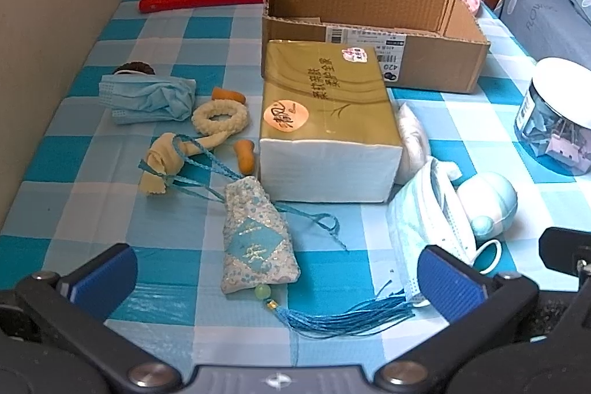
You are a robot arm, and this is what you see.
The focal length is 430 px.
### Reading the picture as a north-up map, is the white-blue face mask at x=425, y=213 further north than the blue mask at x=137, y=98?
no

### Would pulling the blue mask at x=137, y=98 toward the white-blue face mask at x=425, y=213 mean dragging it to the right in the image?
yes

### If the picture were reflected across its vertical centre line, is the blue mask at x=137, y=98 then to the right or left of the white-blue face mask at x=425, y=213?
right

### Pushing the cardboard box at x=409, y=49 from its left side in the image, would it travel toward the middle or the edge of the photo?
the edge

